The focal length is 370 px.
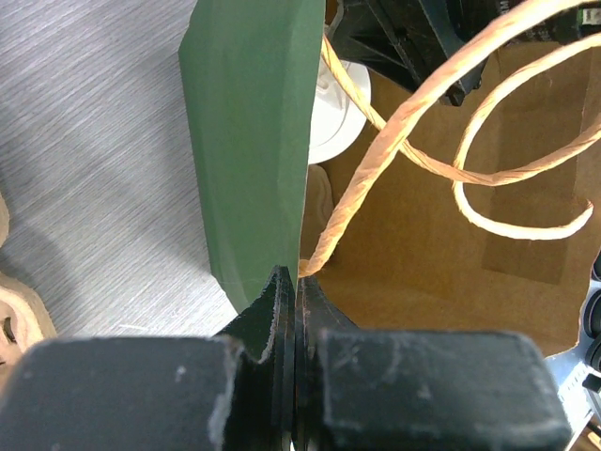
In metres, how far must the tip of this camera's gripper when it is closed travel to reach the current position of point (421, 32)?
0.103

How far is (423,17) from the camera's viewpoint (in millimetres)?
128

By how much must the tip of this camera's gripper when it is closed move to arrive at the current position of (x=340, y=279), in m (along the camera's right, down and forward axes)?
(0.037, 0.026, 0.167)

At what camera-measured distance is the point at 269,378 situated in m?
0.047

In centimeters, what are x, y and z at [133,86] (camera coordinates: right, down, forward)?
(-14.3, -12.0, 31.2)

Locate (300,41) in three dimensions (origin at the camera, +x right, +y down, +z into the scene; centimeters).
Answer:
(0.0, -5.3, 10.4)

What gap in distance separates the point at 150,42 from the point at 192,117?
81mm

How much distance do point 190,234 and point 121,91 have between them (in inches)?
5.33

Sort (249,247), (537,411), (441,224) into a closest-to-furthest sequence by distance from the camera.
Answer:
1. (537,411)
2. (249,247)
3. (441,224)

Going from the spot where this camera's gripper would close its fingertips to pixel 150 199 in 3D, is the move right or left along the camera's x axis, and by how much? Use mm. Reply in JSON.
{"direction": "left", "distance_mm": 131}

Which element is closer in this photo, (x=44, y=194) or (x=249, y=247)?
(x=249, y=247)

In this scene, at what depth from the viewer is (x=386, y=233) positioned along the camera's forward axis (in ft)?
0.924

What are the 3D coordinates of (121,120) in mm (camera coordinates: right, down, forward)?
(-153, -91, 311)

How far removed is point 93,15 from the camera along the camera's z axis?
29.4 centimetres

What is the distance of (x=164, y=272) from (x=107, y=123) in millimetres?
138

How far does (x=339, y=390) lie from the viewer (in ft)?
0.103

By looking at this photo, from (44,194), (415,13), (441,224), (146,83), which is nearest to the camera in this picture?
(415,13)

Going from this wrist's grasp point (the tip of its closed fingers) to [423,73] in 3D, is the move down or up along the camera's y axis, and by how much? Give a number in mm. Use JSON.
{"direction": "up", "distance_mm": 84}

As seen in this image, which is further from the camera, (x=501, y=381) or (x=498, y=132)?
(x=498, y=132)

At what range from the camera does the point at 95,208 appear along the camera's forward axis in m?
0.311

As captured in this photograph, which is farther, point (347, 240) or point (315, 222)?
point (315, 222)

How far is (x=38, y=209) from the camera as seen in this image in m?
0.294

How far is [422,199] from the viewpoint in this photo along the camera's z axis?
0.802 feet

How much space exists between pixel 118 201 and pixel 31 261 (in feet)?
0.269

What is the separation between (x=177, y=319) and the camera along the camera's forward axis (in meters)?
0.349

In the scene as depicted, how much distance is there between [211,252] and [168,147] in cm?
10.1

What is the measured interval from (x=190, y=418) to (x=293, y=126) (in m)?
0.097
